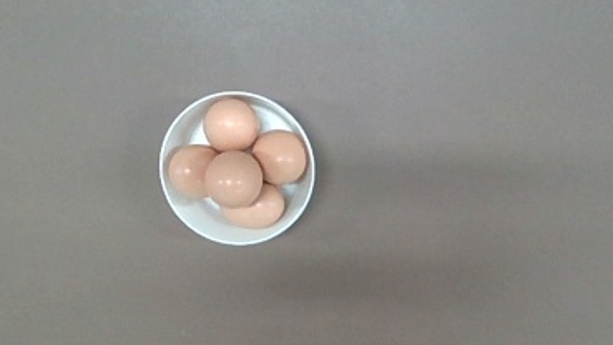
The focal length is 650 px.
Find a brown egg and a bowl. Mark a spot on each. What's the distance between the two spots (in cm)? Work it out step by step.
Brown egg: pixel (281, 156), depth ≈ 48.1 cm
Bowl: pixel (200, 214), depth ≈ 51.2 cm
Difference across the image ≈ 7.9 cm
Depth difference = 51.2 - 48.1 = 3.1 cm
Total distance = sqrt(difference across the image^2 + depth difference^2) = sqrt(7.9^2 + 3.1^2) = 8.5 cm
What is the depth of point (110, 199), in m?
0.547
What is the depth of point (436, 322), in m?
0.564
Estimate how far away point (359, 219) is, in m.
0.544
